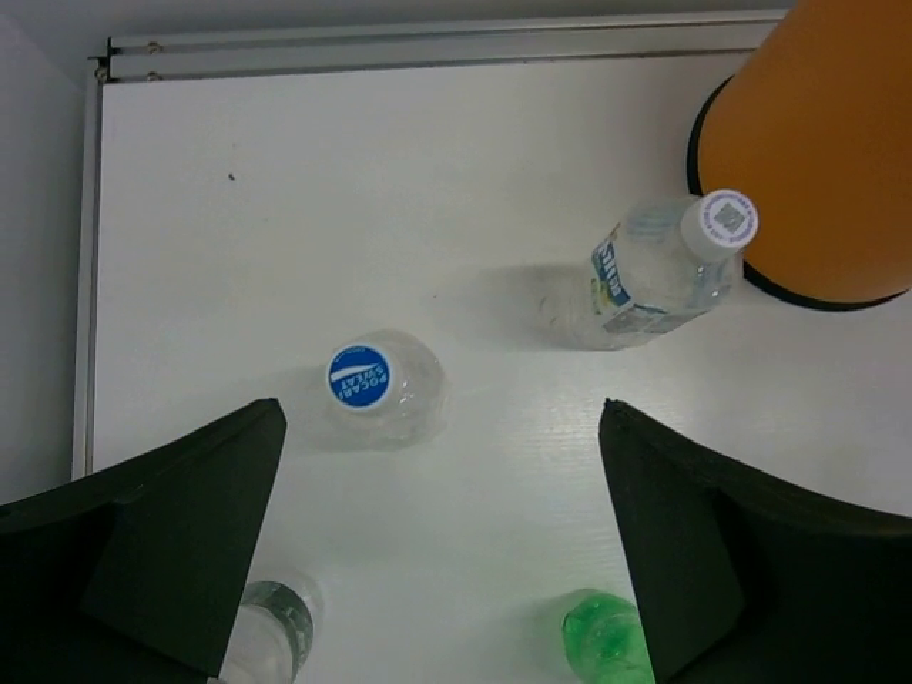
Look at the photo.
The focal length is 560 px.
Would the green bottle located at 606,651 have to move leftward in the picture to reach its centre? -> yes
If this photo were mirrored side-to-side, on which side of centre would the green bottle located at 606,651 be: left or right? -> left
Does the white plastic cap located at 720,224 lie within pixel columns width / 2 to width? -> yes
